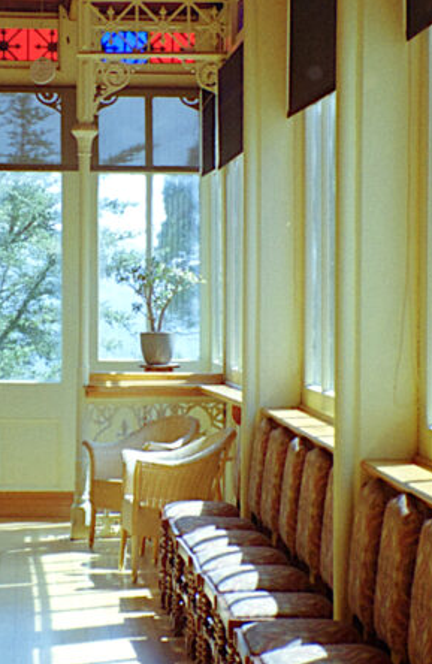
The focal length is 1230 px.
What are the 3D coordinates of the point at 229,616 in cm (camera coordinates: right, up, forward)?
(5, -98, 427)

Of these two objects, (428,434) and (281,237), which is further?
(281,237)

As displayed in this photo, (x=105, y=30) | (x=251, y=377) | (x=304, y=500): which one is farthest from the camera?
(x=105, y=30)

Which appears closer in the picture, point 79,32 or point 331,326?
point 331,326

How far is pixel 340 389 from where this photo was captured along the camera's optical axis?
443 cm

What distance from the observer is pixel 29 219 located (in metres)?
9.27

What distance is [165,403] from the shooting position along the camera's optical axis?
8277 mm

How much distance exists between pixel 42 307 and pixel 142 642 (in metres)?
3.95

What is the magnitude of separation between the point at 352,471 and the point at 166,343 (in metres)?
4.36

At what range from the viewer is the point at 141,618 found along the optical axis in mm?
6328

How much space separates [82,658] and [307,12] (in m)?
3.14

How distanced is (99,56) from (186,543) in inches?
155

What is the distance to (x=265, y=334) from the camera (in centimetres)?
629

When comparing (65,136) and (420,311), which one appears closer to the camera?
(420,311)

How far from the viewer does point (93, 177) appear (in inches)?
360

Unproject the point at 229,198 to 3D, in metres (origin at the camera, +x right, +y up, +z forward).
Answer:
(0.09, 0.91, 8.31)

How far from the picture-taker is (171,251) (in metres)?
9.19

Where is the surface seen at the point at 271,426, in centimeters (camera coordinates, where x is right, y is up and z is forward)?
(27, -47, 611)

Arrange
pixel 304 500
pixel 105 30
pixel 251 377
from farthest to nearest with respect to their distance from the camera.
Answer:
pixel 105 30 → pixel 251 377 → pixel 304 500

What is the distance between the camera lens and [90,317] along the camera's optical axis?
9.16m

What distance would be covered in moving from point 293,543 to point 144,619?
145 centimetres

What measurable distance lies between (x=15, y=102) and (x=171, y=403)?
8.86ft

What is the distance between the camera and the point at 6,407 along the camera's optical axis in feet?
30.4
